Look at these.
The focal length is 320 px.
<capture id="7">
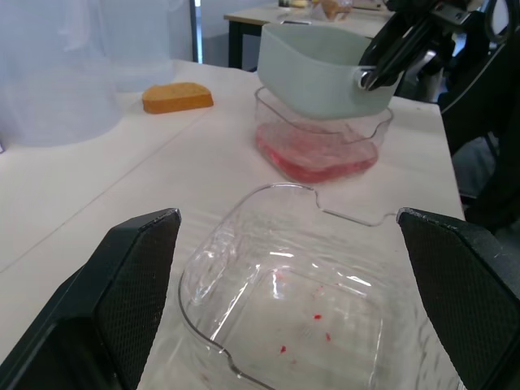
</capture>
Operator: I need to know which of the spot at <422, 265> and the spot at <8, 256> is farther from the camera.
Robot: The spot at <8, 256>.
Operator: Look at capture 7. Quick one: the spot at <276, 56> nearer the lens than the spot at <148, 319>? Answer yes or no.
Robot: No.
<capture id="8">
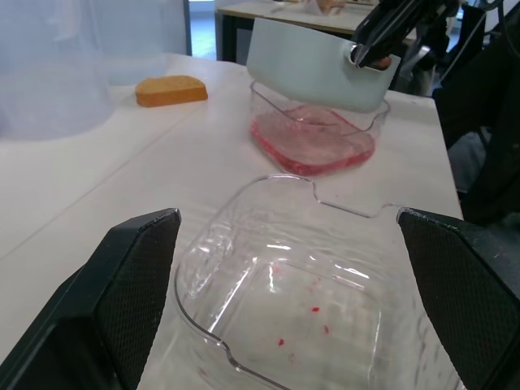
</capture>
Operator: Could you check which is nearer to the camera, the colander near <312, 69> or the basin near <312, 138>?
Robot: The colander.
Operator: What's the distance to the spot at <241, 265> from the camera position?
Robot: 271 millimeters.
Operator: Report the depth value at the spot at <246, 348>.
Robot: 216 millimeters.
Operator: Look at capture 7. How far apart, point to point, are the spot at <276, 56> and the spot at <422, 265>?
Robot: 305 millimeters.
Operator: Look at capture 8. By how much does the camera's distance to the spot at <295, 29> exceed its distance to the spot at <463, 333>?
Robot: 227 millimeters.
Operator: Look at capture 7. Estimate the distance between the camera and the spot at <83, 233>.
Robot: 304 millimeters.
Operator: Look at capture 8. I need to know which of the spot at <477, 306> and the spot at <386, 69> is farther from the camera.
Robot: The spot at <386, 69>.
